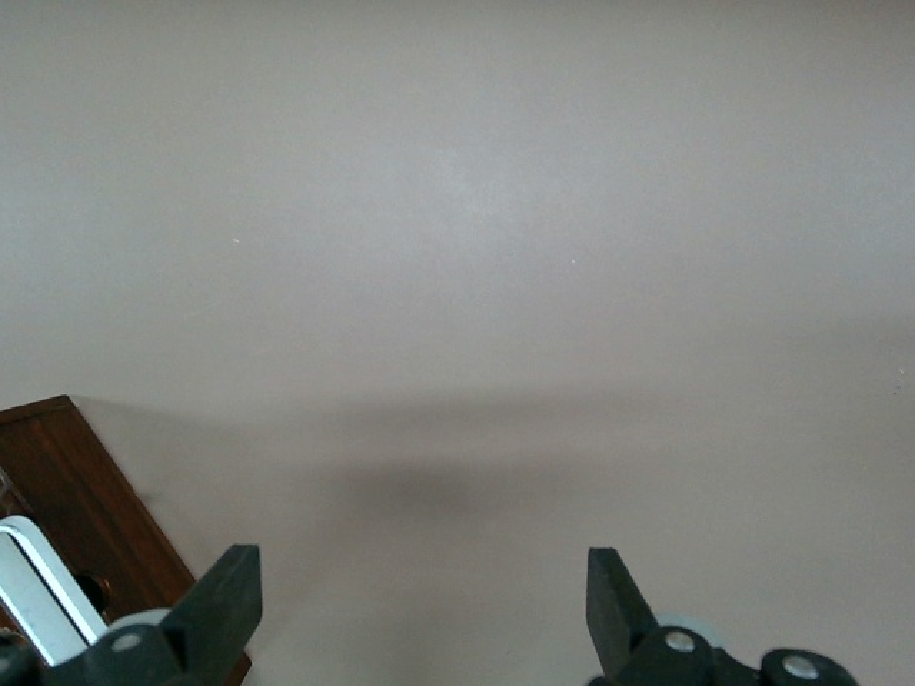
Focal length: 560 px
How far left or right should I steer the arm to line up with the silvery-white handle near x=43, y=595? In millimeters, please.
309 mm left
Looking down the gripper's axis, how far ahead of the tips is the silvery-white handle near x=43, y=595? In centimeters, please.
23.9 cm
